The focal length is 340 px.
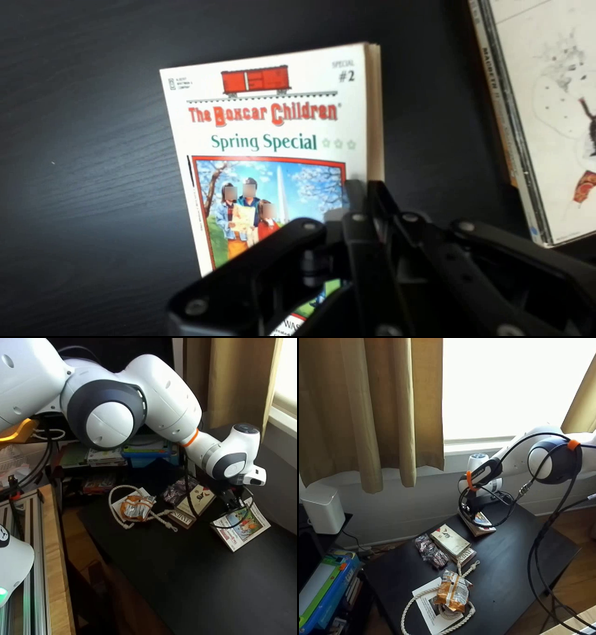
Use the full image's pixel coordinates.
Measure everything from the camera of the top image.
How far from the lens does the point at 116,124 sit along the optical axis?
9.16 inches

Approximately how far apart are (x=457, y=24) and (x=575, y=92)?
0.076m

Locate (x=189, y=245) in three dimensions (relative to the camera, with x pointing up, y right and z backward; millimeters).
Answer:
(-58, -84, -259)

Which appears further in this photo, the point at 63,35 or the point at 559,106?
the point at 63,35

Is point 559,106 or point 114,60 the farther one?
point 114,60

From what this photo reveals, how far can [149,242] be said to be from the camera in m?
0.259

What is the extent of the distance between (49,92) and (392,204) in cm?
23.2

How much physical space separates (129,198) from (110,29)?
4.50 inches

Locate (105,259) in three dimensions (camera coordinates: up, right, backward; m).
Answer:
(-0.070, -0.151, -0.264)

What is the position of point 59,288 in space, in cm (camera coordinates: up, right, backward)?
(-9.5, -19.2, -27.3)

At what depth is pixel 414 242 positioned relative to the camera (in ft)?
0.359

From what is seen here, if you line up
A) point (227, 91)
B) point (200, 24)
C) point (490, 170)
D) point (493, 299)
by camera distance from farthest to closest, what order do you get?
point (490, 170) → point (200, 24) → point (227, 91) → point (493, 299)

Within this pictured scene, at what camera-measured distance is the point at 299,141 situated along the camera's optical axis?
17.4cm

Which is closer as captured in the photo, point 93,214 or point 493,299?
point 493,299

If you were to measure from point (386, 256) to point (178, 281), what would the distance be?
0.217m

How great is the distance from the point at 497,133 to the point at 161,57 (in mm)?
227

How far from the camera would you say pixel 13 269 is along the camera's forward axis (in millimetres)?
269

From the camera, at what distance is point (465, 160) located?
0.237 meters

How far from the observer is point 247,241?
0.669 ft

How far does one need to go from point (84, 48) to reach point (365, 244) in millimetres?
220

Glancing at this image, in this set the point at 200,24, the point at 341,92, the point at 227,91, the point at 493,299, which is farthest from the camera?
the point at 200,24

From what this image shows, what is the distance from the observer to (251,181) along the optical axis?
0.192 m

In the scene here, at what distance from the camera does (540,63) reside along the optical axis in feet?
0.623
